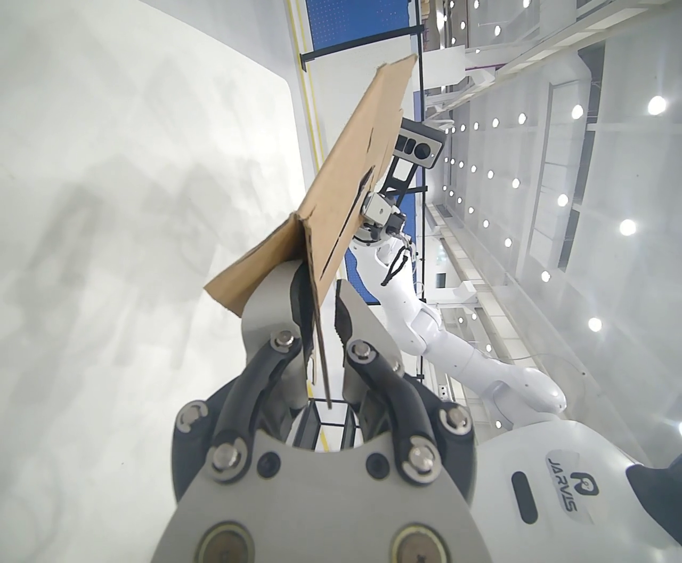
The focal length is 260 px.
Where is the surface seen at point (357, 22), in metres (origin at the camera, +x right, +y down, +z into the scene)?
(0.296, -2.474, 2.239)

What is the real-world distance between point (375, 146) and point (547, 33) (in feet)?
17.961

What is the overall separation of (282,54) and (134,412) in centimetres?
273.4

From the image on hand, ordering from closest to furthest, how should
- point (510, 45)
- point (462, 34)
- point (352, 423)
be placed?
point (352, 423)
point (510, 45)
point (462, 34)

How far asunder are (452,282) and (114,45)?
6495 mm

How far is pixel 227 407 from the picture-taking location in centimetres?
6.9

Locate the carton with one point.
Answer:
[346,176]

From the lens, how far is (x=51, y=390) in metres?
0.150

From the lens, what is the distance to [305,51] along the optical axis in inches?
96.69

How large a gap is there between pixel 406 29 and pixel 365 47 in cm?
39.2

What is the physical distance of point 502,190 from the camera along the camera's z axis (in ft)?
16.745

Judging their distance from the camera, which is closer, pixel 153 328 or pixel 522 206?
pixel 153 328

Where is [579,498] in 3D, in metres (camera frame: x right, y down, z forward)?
(0.324, 0.270, 0.283)

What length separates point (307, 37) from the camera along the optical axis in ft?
7.858

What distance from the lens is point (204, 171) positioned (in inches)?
11.76

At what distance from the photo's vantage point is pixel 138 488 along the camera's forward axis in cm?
20.5

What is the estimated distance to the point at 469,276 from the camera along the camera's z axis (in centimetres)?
580.6

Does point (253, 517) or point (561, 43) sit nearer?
point (253, 517)
